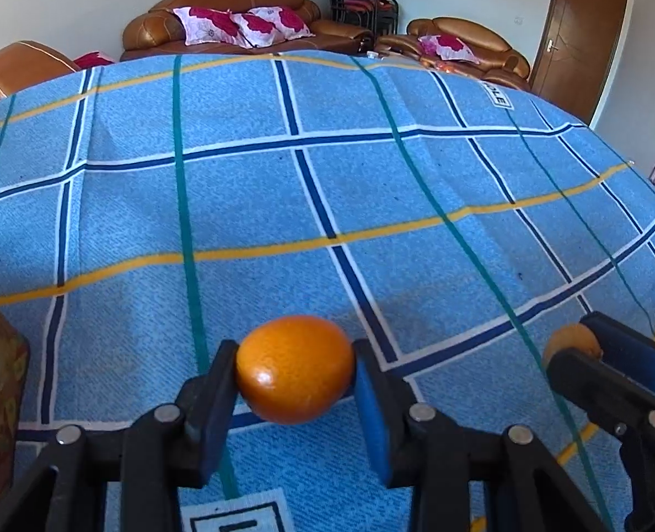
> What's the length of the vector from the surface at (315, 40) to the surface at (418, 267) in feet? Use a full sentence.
The distance of the surface at (315, 40) from the surface at (418, 267) is about 9.1 ft.
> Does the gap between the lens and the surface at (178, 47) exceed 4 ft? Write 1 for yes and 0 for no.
1
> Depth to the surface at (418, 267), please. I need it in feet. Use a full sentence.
Seen from the camera, the surface at (418, 267) lies at a depth of 0.6 ft.
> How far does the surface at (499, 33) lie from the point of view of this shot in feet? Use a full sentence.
The estimated depth of the surface at (499, 33) from the camera is 8.9 ft.
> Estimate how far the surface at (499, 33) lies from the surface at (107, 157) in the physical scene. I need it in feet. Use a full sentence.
From the surface at (107, 157) to the surface at (499, 33) it is 13.4 ft.
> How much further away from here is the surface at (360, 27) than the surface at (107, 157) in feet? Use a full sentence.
In this image, the surface at (360, 27) is behind the surface at (107, 157) by roughly 8.4 ft.
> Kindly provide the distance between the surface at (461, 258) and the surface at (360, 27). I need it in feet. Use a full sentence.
The segment joining the surface at (461, 258) and the surface at (360, 27) has a length of 11.4 ft.
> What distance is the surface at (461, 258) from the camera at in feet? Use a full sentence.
Along the camera's viewing axis, the surface at (461, 258) is 0.6 ft out.
